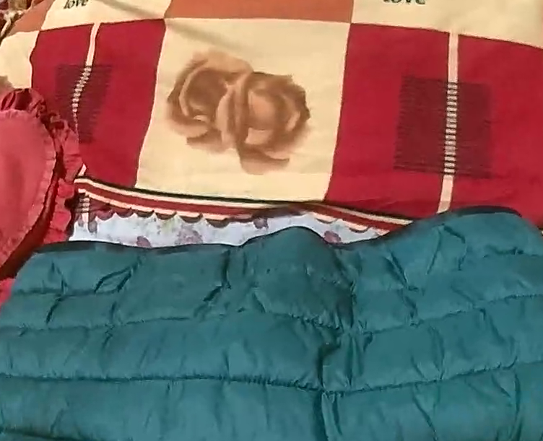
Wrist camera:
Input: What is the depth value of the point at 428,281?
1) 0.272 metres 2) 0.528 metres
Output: 1)
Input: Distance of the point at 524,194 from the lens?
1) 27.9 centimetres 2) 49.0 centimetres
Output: 2)
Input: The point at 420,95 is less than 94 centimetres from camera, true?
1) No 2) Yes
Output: 2)
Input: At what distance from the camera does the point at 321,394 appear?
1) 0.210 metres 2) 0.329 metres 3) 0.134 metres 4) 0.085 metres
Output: 1)
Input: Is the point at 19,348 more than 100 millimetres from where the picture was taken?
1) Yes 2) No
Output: 1)
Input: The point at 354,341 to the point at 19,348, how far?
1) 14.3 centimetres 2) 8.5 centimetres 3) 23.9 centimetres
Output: 3)
